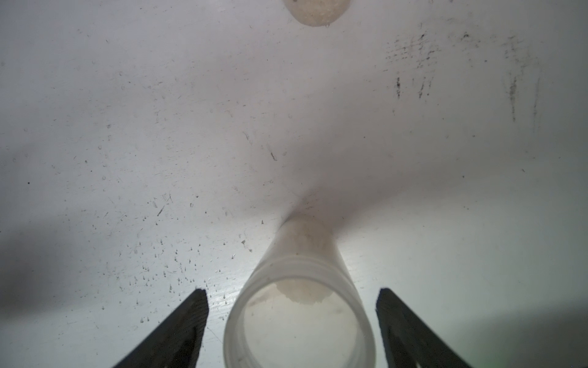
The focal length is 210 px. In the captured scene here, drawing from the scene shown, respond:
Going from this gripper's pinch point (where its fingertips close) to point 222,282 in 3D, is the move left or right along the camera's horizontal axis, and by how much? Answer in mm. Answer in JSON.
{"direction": "left", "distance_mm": 67}

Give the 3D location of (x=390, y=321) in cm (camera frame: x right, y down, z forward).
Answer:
(4.0, 5.3, 8.4)

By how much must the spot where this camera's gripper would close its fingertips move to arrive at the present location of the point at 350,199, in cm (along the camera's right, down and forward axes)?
(5.2, -3.6, 9.4)

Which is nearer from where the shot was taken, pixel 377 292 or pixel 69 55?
pixel 377 292

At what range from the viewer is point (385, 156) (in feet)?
0.612

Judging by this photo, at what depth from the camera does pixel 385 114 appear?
0.187 metres

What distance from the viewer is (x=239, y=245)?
196mm

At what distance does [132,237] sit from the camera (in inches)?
8.05

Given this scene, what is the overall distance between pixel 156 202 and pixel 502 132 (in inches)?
12.72

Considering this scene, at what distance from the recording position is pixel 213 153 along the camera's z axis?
198mm

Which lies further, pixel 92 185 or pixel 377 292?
pixel 92 185

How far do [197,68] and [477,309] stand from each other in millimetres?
329

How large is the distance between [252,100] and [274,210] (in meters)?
0.099

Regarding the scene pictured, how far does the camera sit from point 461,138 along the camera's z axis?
18.2 cm

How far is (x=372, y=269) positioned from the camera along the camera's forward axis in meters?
0.187

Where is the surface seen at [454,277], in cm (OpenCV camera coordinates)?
(14.4, 7.9, 18.2)

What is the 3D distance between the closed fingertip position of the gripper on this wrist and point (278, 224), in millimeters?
101

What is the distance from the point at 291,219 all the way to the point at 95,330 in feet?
0.739

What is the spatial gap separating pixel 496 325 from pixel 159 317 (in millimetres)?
310

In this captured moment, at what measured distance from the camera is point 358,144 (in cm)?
18.8

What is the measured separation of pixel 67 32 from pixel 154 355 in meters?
0.306

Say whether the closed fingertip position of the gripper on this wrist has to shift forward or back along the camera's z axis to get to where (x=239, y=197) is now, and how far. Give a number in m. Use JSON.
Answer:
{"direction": "forward", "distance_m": 0.101}

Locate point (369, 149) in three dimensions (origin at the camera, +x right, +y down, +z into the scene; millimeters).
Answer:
(71, -27, 188)

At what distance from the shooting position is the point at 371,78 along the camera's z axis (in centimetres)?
18.8
